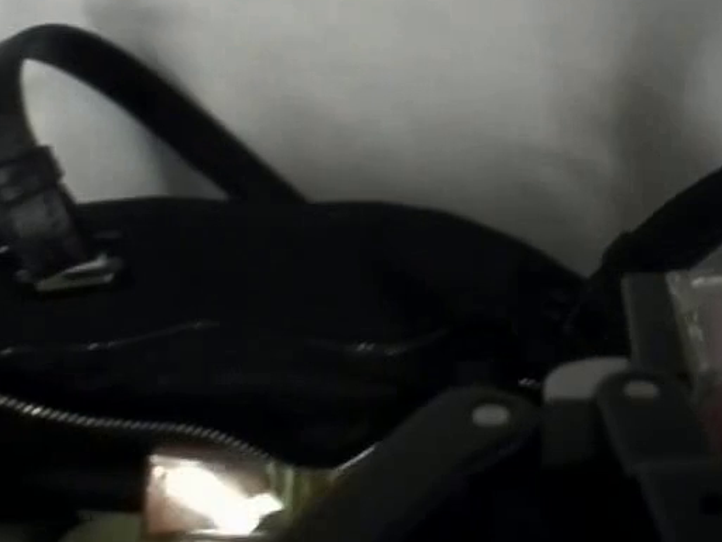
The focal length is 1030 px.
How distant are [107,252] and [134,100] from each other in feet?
0.216

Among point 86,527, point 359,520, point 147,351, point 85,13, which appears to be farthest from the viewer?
point 86,527

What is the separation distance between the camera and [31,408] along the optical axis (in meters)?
0.291

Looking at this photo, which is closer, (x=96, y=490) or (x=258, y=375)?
(x=258, y=375)

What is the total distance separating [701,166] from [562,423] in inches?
7.46

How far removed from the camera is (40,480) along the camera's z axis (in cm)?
32.5

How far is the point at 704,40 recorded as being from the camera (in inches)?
11.01

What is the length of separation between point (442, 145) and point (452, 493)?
0.213 metres

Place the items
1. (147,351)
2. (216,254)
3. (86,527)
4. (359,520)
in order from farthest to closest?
(86,527)
(147,351)
(216,254)
(359,520)

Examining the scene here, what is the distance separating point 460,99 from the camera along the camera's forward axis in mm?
304

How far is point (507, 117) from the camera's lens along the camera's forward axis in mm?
303

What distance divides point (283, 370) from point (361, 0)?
107 millimetres

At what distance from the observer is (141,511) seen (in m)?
0.319

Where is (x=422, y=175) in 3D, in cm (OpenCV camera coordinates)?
(1.9, -2.9, 31.6)

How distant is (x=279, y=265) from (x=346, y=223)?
0.074 feet

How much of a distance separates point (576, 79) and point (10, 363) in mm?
168

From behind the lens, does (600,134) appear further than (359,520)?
Yes

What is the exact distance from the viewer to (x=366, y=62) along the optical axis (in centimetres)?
30.8

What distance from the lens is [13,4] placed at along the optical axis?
327mm

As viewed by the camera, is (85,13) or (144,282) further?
(85,13)

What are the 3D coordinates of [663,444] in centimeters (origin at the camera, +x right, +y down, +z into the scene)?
(3.3, 1.9, 11.2)

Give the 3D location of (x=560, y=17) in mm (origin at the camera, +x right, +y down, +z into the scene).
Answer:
(57, -73, 288)

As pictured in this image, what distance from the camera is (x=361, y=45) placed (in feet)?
1.004
